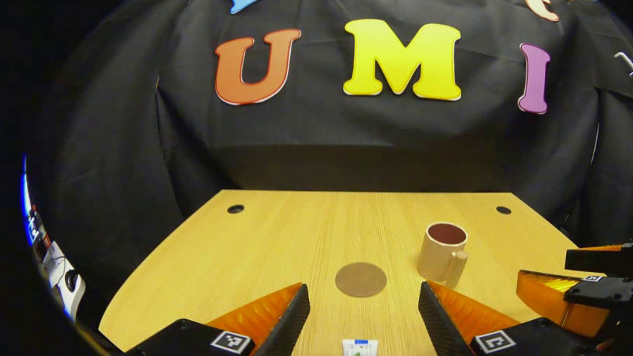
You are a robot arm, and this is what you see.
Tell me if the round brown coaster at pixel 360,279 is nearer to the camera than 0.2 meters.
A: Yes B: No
B
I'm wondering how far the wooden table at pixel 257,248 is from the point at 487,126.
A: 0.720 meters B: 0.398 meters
A
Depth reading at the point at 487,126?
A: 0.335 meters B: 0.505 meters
B
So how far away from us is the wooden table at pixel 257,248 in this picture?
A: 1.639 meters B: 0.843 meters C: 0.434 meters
C
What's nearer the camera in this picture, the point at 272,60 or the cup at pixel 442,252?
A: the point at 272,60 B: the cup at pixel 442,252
B
